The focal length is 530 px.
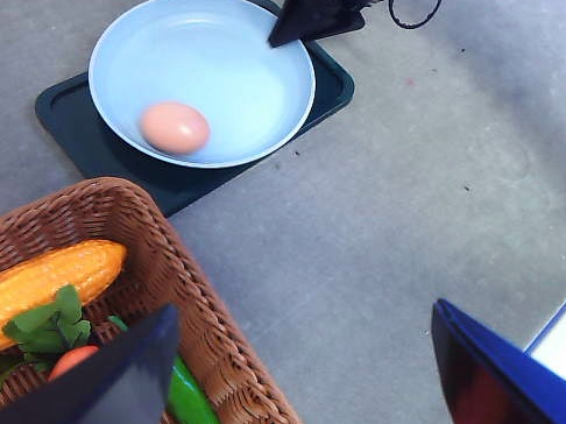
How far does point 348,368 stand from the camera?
1.347 ft

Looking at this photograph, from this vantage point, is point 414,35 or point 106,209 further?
point 414,35

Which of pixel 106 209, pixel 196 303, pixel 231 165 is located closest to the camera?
pixel 196 303

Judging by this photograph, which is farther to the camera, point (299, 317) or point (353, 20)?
point (353, 20)

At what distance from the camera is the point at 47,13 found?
544mm

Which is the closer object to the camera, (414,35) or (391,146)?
(391,146)

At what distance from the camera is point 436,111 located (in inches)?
21.69

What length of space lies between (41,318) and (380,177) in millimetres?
305

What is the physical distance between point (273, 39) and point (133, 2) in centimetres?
16.0

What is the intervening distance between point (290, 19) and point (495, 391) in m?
0.480

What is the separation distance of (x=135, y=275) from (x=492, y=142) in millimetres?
374

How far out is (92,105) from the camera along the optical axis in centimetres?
49.4

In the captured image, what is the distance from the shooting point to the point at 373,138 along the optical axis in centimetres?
52.2

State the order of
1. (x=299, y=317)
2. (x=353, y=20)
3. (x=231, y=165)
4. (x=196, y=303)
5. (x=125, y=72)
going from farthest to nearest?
(x=353, y=20), (x=125, y=72), (x=231, y=165), (x=299, y=317), (x=196, y=303)

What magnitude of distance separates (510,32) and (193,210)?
452 millimetres

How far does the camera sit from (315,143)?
0.510 m

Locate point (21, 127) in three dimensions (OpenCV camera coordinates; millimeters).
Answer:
(-228, -74, 476)

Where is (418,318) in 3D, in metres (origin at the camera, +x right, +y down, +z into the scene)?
(0.112, 0.088, 0.437)

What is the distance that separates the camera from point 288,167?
19.37 inches

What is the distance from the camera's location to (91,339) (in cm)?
37.1

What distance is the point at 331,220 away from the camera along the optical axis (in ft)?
1.544

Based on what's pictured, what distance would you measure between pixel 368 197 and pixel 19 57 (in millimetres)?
356

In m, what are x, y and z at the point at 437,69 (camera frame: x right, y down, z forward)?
(0.174, -0.161, 0.582)
